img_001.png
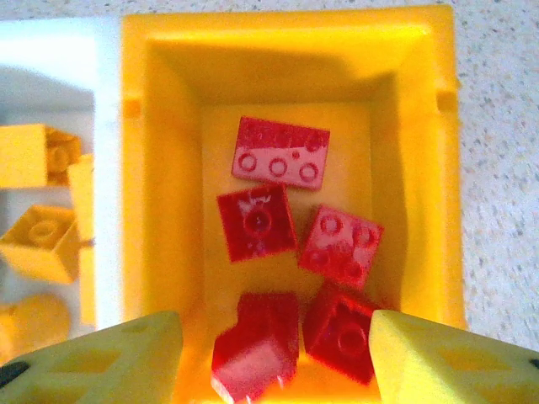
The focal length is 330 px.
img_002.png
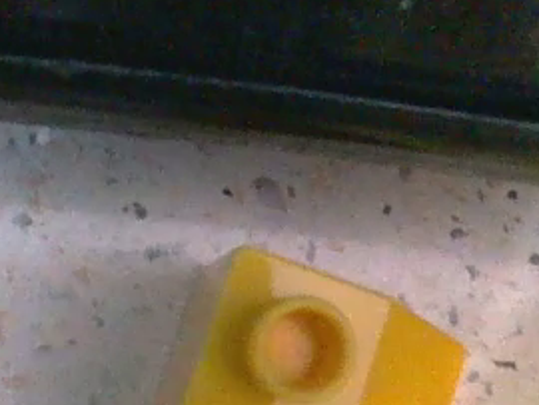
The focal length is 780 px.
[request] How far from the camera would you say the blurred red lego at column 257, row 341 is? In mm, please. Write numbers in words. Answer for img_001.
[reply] One hundred twenty-eight millimetres
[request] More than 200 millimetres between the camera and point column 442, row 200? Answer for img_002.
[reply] No
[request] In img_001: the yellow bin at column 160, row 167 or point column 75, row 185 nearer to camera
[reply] The yellow bin at column 160, row 167
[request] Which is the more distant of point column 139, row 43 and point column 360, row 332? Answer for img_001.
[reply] Point column 360, row 332
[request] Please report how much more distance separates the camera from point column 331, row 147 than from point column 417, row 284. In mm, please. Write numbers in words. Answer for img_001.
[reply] Fifty-eight millimetres
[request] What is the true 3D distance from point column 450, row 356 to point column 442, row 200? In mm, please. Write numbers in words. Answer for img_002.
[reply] Thirty millimetres
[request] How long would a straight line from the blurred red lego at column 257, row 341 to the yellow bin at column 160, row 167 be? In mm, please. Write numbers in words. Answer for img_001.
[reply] Seventy-eight millimetres
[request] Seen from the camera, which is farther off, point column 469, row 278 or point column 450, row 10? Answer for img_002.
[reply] Point column 469, row 278
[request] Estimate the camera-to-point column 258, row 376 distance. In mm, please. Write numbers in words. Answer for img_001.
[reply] One hundred twenty-seven millimetres
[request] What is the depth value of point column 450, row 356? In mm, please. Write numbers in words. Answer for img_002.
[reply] Eighty-four millimetres
